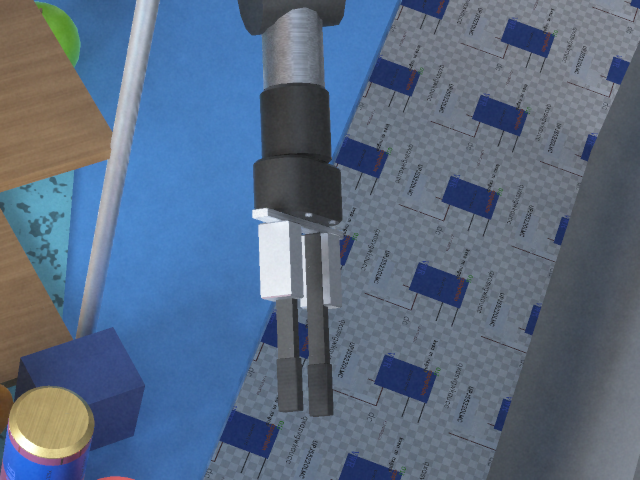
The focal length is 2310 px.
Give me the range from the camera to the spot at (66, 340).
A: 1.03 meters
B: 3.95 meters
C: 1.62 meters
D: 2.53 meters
C
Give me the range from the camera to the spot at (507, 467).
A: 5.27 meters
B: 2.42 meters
B
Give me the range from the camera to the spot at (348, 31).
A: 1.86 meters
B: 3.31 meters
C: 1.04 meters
A
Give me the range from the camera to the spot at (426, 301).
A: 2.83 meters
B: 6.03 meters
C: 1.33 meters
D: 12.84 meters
A
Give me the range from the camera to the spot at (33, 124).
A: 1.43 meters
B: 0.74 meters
A
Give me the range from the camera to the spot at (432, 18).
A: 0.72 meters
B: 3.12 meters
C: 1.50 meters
B
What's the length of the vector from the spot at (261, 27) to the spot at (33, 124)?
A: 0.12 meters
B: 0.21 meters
B
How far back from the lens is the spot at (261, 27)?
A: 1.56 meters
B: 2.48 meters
A
